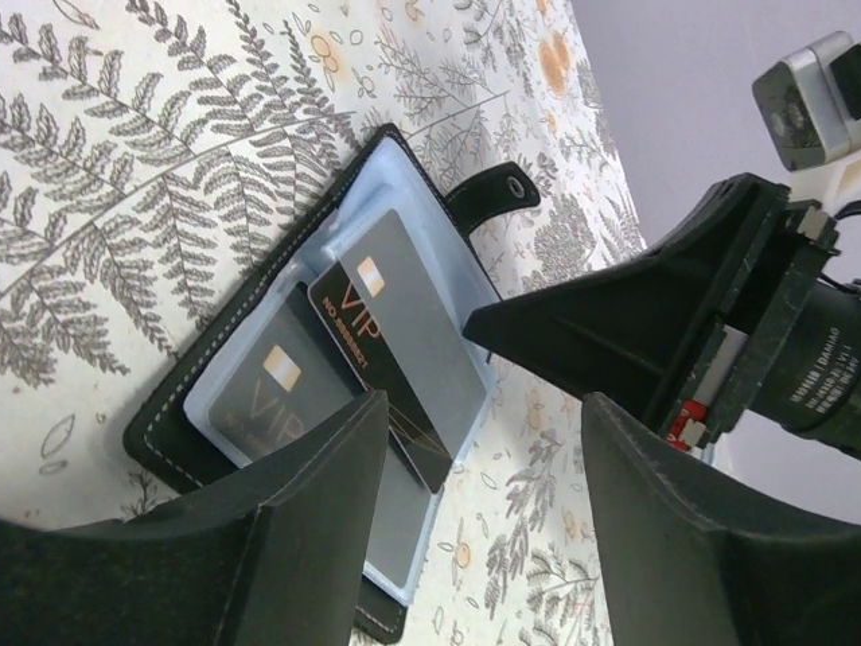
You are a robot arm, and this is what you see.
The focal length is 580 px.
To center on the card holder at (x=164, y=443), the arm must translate left.
